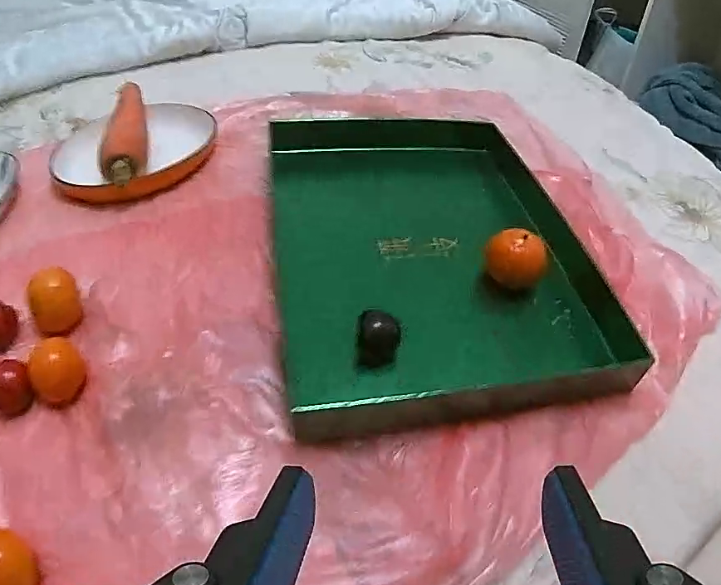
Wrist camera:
Now find how far the surface at (654, 276) is from the orange-rimmed dish @ (173, 168). Answer in millimeters.
404 mm
Tell me the distance from the camera to the orange @ (515, 257). Answer in millimeters.
332 mm
What's the depth to the pink plastic sheet @ (189, 384)? Answer in millimeters.
282 mm
Q: distance between the carrot @ (125, 131) and the dark plum @ (378, 336)? Answer in millimeters.
315 mm
Judging from the image, how far is the orange @ (515, 257) from the green tray @ (596, 293)? Answer in millimeters.
67 mm
please estimate depth for the orange-rimmed dish @ (173, 168)
Answer in millimeters.
422 mm
camera to the green tray @ (596, 293) distance pls
Answer in millimeters.
334 mm
